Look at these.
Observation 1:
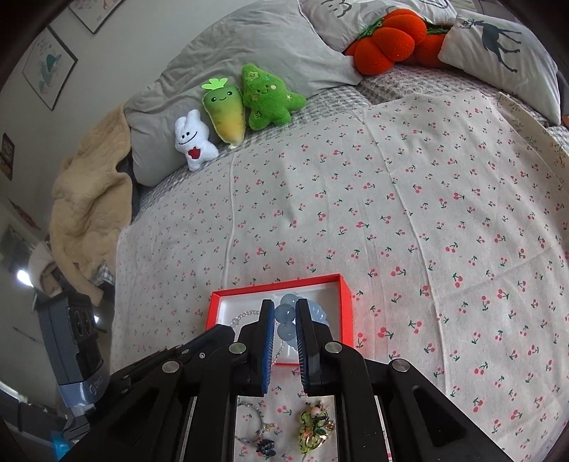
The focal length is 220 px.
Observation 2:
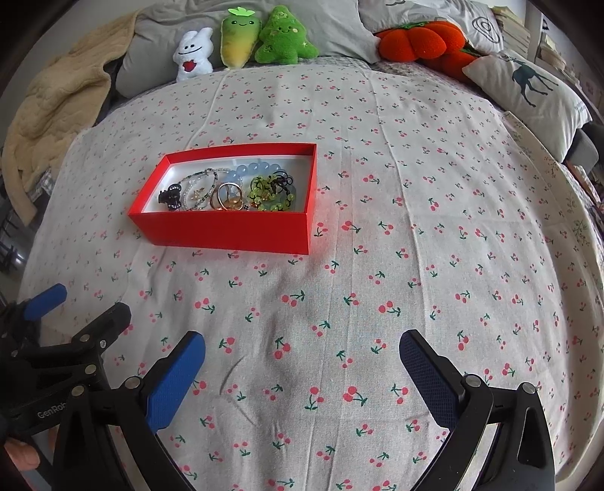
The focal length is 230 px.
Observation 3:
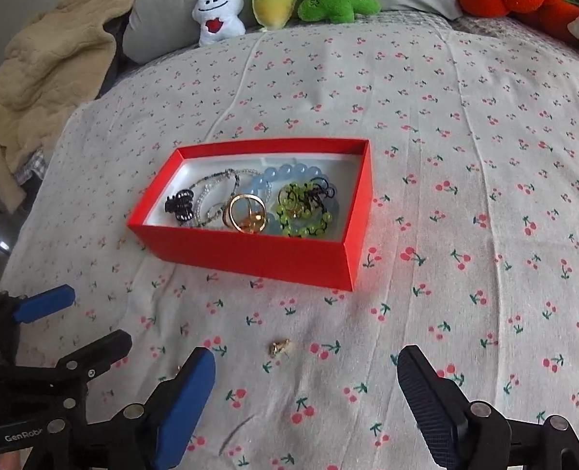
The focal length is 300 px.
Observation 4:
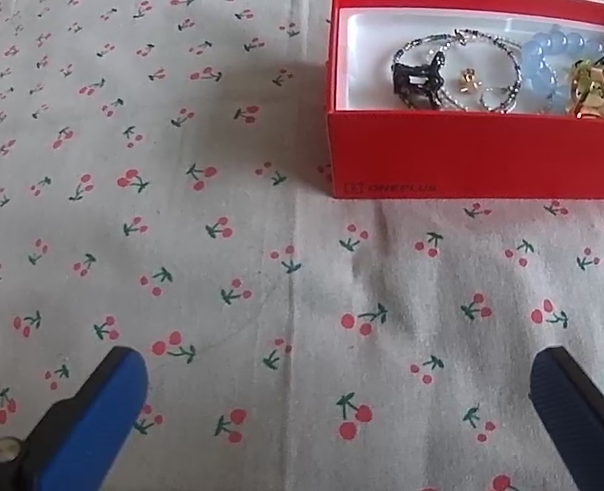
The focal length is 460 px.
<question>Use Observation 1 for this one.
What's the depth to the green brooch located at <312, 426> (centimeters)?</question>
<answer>18.7</answer>
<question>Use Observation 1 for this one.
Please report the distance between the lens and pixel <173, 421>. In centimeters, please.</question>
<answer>4.4</answer>
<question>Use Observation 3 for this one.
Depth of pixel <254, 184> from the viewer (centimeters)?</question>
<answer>22.0</answer>
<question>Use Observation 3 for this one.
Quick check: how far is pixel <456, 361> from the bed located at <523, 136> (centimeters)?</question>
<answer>25.6</answer>
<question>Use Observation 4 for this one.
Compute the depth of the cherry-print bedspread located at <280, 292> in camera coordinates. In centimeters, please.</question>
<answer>18.3</answer>
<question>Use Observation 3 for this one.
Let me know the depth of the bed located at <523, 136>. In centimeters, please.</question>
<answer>23.6</answer>
